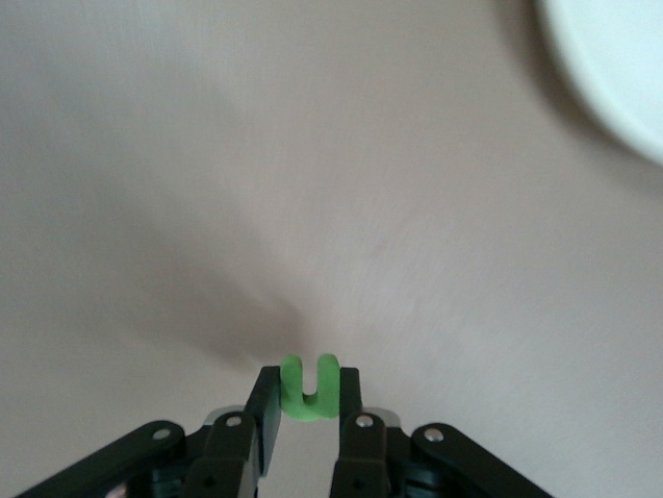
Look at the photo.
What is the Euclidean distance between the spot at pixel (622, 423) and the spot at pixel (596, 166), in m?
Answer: 0.145m
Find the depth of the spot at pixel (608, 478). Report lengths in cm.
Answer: 22.6cm
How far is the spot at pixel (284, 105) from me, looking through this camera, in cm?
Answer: 17.7cm
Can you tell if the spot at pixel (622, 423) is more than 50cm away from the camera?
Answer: no
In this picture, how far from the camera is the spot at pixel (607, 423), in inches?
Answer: 8.8in
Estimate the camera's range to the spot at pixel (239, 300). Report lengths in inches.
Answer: 7.2in
